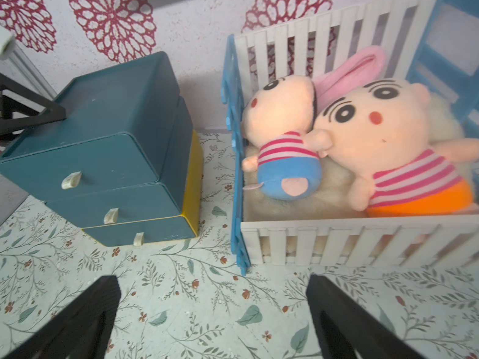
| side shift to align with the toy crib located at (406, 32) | 29cm to the right |
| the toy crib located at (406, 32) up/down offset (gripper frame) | 12cm up |
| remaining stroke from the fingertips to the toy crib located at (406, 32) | 31cm |
